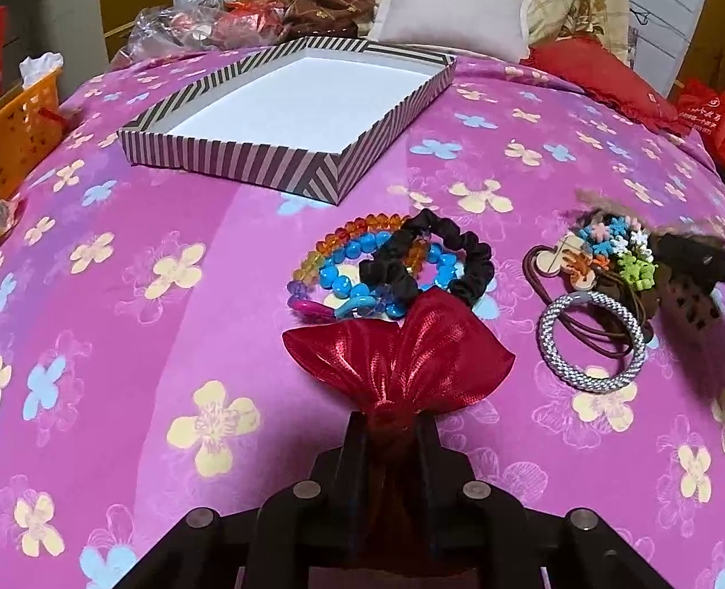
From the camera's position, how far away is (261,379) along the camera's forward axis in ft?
0.463

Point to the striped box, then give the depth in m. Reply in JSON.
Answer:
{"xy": [290, 115], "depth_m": 0.295}

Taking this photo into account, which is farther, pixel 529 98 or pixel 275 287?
pixel 529 98

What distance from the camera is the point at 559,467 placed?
0.117m

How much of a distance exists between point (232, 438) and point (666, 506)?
0.678ft

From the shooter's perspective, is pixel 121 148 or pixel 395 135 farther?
pixel 121 148

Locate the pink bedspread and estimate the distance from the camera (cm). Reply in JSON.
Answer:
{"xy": [108, 304], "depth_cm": 16.4}

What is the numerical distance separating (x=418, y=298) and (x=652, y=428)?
143 mm

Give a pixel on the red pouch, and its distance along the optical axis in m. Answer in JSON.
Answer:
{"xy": [399, 349], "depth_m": 0.116}

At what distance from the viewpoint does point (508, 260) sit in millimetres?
190

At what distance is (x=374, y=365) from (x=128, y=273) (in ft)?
0.541

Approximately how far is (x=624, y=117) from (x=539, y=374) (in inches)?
26.49

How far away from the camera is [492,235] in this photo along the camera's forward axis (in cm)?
20.3

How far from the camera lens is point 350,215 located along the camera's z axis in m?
0.207

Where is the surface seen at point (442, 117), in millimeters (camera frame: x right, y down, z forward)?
(76, -182, 317)

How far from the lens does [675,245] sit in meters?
0.150

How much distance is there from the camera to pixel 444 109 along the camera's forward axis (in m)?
0.332

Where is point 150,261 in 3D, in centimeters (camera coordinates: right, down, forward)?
(-12.8, -2.3, 18.4)

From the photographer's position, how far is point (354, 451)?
0.295ft

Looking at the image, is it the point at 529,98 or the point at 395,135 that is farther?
the point at 529,98
